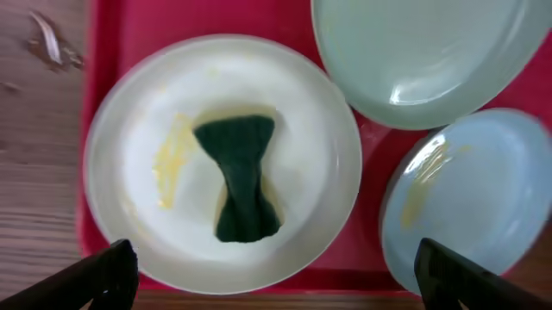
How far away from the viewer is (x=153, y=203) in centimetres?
20.1

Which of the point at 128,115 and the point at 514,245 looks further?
the point at 514,245

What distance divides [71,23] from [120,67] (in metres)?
0.03

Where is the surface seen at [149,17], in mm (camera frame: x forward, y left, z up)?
(170, 78, 85)

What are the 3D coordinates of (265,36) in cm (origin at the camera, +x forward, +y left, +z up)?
(18.8, 0.8, 8.0)

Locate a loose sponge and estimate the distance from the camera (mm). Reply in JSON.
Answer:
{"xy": [239, 176], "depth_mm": 182}

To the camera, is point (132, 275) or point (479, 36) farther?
point (479, 36)

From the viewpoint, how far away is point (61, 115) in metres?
0.17

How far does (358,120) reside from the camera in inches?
8.59

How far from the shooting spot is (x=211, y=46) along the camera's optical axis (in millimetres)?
169

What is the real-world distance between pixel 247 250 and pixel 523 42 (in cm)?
26.0

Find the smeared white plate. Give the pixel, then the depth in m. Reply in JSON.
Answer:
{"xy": [139, 129], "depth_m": 0.185}

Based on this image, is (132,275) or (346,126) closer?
(132,275)

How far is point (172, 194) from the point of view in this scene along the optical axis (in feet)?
0.66

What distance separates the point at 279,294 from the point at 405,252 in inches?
4.72

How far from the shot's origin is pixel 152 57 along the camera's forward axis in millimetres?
177

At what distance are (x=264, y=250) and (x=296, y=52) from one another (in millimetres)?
153

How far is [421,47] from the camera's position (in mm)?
212

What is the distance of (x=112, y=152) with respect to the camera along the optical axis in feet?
0.60
